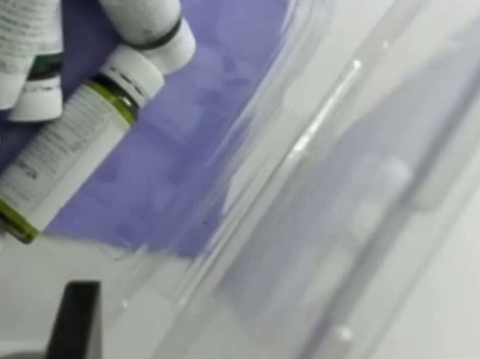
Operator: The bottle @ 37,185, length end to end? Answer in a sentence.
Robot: I make the bottle @ 37,185 about 7.7 cm.
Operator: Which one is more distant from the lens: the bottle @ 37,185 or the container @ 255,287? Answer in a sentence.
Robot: The container is deeper.
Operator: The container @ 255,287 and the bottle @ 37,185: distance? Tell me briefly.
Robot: About 13.5 cm, straight-line.
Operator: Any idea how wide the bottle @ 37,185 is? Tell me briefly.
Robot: 2.2 cm wide.
